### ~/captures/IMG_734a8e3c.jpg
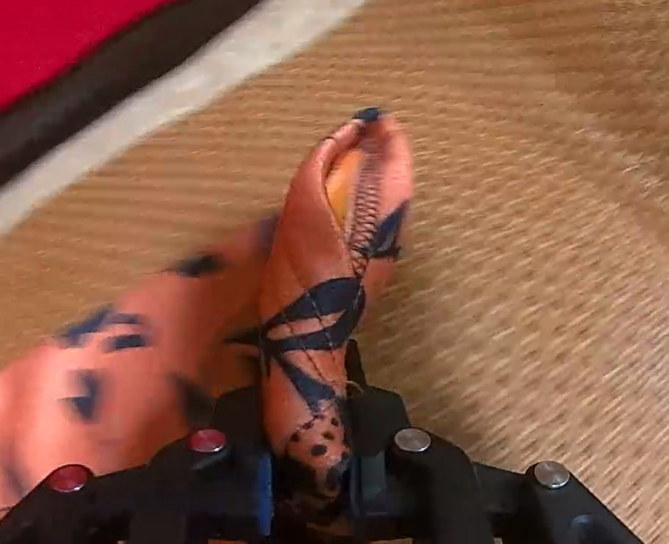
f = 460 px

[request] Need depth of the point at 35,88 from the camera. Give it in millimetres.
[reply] 229
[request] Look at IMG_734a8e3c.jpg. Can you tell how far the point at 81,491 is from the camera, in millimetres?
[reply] 67
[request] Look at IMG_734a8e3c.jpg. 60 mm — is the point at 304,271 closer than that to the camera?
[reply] No
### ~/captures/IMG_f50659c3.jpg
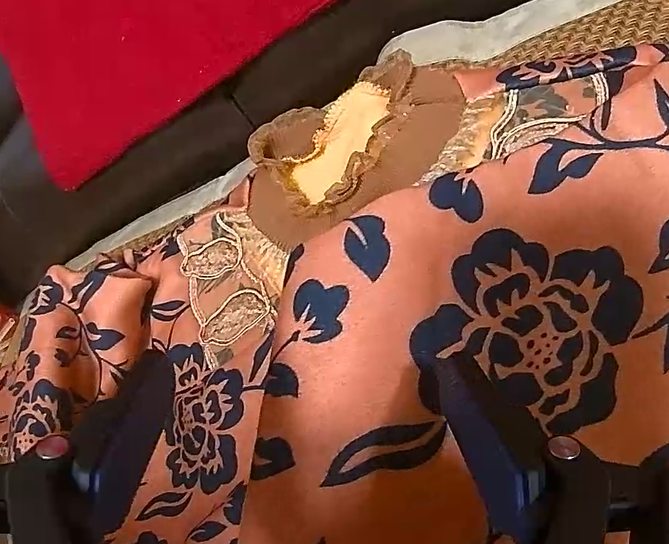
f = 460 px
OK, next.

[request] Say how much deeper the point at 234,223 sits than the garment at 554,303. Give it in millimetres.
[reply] 150
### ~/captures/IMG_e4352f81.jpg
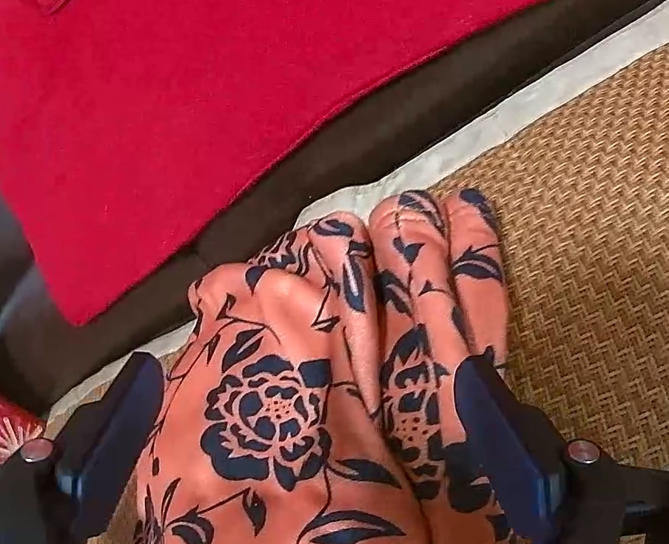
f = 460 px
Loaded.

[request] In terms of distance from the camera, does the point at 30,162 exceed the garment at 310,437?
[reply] Yes
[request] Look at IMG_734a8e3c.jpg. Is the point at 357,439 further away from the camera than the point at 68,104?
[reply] No
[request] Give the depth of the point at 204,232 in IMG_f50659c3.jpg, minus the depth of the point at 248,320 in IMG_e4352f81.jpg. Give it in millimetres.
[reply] 65
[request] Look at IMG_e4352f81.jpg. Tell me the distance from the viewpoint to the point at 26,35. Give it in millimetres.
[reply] 434
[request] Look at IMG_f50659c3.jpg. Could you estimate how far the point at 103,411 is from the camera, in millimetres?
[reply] 82
